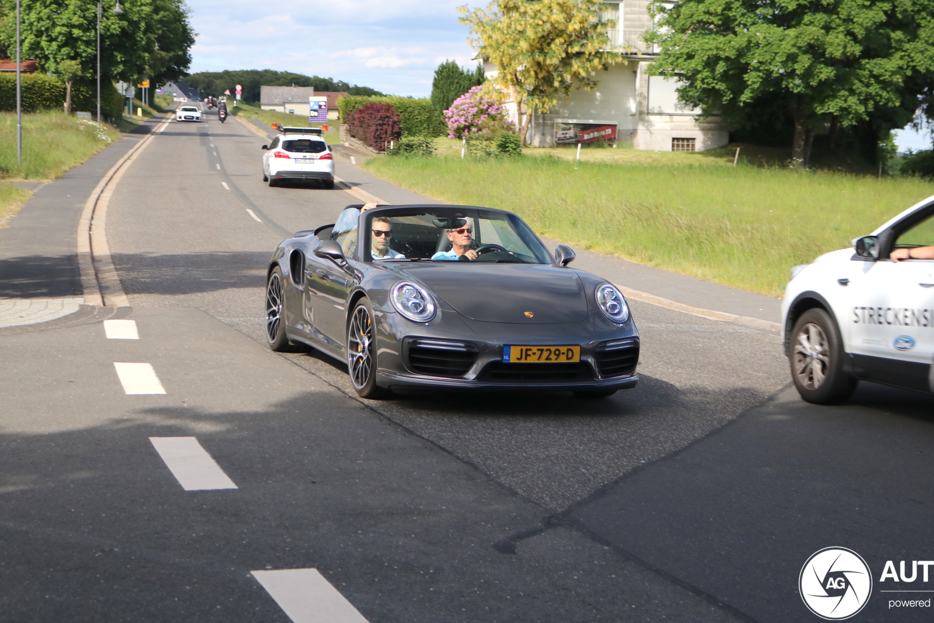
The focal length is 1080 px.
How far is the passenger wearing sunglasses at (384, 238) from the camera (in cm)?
809.4
